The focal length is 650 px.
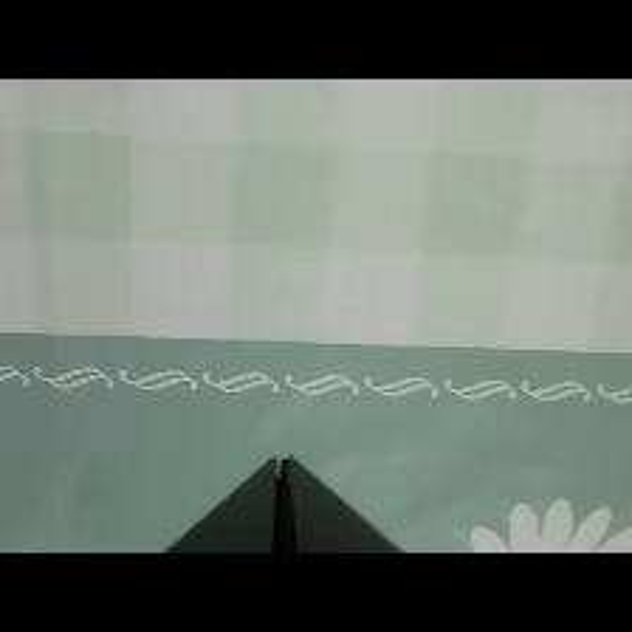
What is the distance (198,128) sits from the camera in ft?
0.84

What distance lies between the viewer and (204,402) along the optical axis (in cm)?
28.8

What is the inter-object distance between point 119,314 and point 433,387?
0.466 ft

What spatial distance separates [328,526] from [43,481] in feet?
0.62

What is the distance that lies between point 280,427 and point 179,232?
0.319ft

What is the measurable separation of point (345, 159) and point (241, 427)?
4.89 inches

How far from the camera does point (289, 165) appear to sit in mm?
262

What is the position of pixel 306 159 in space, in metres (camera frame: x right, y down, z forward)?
(0.013, -0.078, 0.262)

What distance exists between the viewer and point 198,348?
28.1 centimetres

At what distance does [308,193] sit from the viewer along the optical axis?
0.27m

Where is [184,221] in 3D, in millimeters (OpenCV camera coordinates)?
(-37, -54, 266)

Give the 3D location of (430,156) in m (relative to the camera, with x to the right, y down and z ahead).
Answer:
(0.064, -0.080, 0.265)

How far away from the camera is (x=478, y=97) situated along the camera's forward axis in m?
0.26

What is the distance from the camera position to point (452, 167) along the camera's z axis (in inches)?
10.51

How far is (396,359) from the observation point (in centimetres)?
28.8

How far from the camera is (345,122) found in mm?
259

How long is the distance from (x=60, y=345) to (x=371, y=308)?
0.441 ft

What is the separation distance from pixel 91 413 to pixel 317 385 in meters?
0.10
